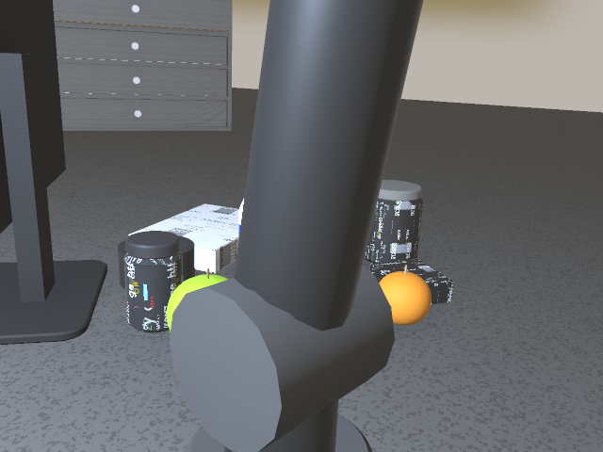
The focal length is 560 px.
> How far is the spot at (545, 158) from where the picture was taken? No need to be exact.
1919 mm.
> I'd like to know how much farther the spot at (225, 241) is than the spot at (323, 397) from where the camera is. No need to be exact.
481 mm.
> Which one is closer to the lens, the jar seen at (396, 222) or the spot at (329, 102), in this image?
The spot at (329, 102).
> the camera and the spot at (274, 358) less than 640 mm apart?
Yes.
